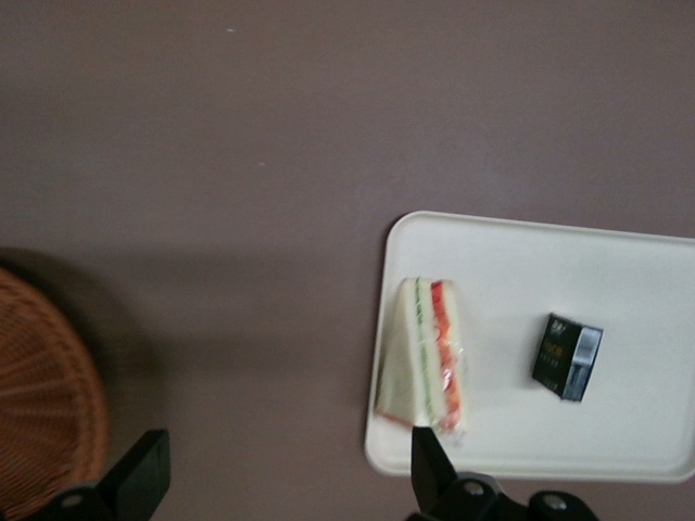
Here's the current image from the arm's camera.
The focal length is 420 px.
**Question:** From the spot at (199, 292), how far is the spot at (91, 41) (centimetres)? A rough figure will do. Reply in plain English.
**Answer:** Straight line: 24 centimetres.

**Question:** camera to the spot at (91, 41) distance pls
(in centimetres) A rough figure will do. Reply in plain English.
**Answer:** It's about 37 centimetres away.

**Question:** How far back from the lens is the spot at (162, 199) (centimetres)? A rough figure will do. Reply in plain English.
**Answer:** 39 centimetres or so.

**Question:** what is distance of the spot at (199, 292) to the camera
(in centimetres) A rough figure will do. Reply in plain English.
**Answer:** 40 centimetres.

**Question:** Could you tell me how far apart the spot at (243, 272) and the spot at (162, 199) really are (centimetres)? A rough figure will do. Reply in plain English.
**Answer:** I'd say 10 centimetres.

**Question:** Can you estimate how far the spot at (468, 201) is from the spot at (223, 107) (centimetres)? A rough figure will do. Reply in plain English.
**Answer:** About 25 centimetres apart.

**Question:** What's the camera depth reading for the spot at (464, 28) (centimetres)? A rough figure will do. Reply in plain English.
**Answer:** The camera is 40 centimetres from the spot at (464, 28).

**Question:** Tell me how far into the scene the spot at (243, 272) sits, measured from the camera. (in centimetres) A rough figure will do. Reply in plain English.
**Answer:** 40 centimetres.

